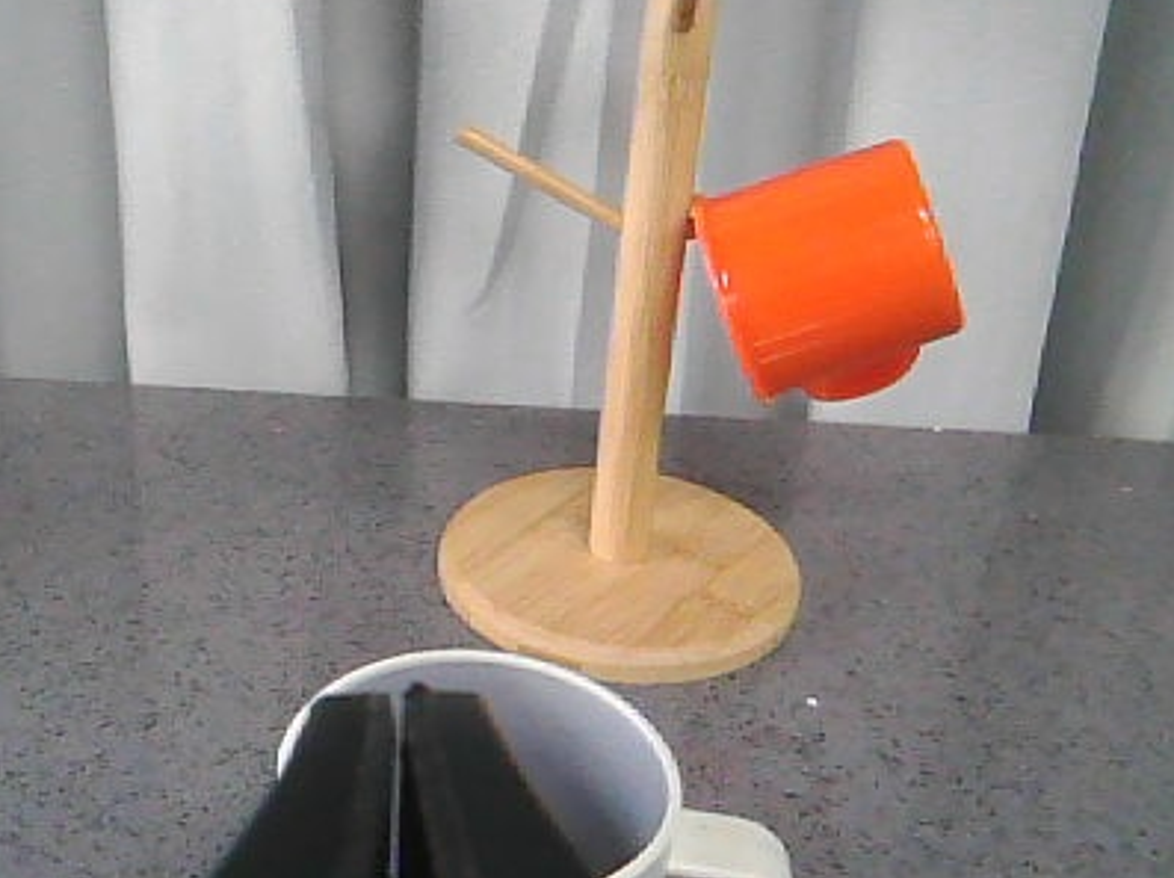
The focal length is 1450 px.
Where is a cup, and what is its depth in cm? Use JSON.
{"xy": [829, 267], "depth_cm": 45.1}
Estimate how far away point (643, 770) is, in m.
0.314
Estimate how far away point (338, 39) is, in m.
0.628
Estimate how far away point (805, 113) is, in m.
0.623
